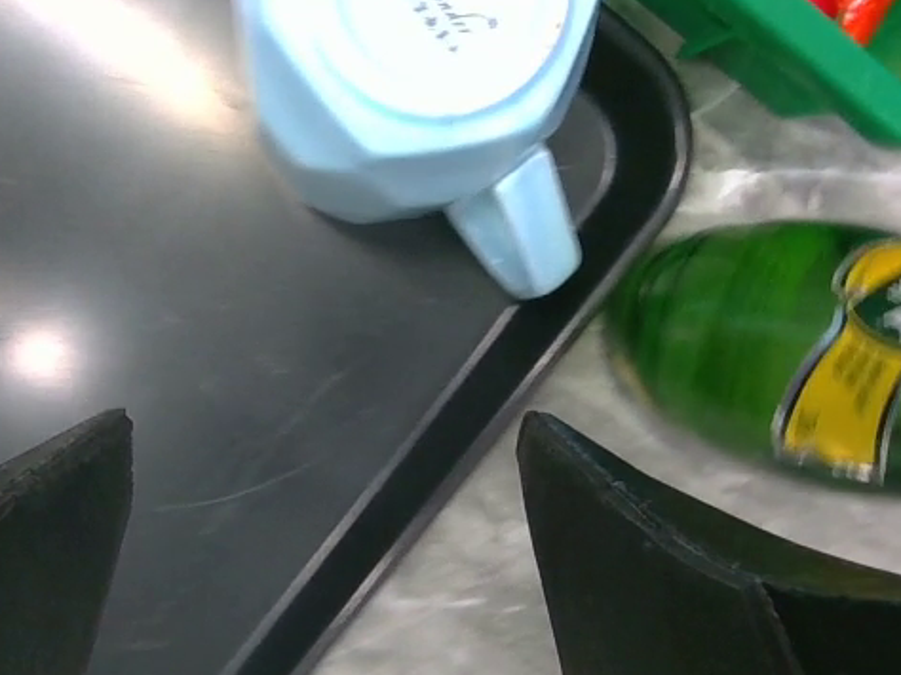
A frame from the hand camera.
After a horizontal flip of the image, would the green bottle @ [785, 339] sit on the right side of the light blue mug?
no
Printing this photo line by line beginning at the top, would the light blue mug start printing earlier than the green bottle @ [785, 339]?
yes
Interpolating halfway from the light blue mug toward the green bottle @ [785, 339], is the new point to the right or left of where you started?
right
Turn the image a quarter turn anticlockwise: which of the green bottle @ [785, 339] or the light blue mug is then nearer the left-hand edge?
the light blue mug
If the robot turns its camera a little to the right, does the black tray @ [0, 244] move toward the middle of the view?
no
